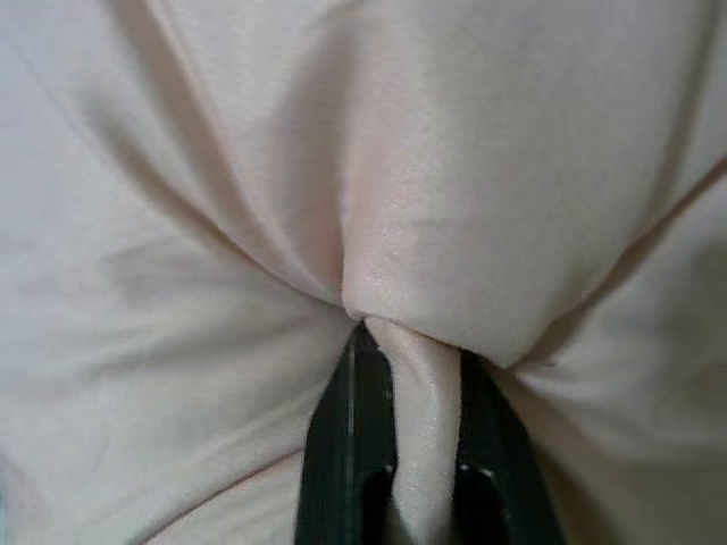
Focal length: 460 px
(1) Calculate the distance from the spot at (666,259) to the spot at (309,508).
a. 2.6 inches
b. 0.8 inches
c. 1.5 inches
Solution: a
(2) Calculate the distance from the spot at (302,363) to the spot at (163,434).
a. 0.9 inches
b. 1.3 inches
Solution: b
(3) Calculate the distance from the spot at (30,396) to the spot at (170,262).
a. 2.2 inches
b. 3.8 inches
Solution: a
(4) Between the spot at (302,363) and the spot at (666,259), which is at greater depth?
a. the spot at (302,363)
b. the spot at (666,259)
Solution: a
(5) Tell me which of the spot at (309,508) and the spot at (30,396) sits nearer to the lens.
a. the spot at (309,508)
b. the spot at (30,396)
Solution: a
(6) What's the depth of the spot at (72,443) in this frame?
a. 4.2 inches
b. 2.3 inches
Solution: a
